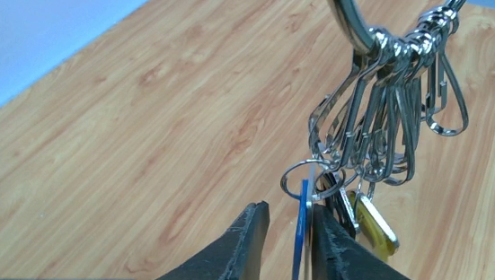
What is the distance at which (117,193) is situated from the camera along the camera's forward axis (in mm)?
438

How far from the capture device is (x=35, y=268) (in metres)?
0.389

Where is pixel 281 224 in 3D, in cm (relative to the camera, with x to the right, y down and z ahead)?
(3.4, 8.4, 37.8)

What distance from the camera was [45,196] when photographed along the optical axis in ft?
1.479

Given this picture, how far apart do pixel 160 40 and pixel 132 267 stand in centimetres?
37.8

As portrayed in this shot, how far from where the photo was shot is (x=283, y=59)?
0.559 m

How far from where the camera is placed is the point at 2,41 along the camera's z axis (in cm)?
57.6

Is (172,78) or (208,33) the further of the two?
(208,33)

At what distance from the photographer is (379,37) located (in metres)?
0.088

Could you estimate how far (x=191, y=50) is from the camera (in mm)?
603

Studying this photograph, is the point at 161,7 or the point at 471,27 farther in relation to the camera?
the point at 161,7

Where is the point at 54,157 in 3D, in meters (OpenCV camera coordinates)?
(-0.230, 0.022, 0.489)

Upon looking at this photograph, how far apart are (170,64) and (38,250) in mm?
302

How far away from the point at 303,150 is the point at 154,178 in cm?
17.0

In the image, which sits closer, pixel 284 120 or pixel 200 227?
pixel 200 227

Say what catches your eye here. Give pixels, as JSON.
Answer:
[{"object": "blue key", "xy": [299, 231]}, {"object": "yellow key", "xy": [375, 223]}]

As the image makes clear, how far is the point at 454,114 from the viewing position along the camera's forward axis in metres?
0.441

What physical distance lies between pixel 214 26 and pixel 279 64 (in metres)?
0.150
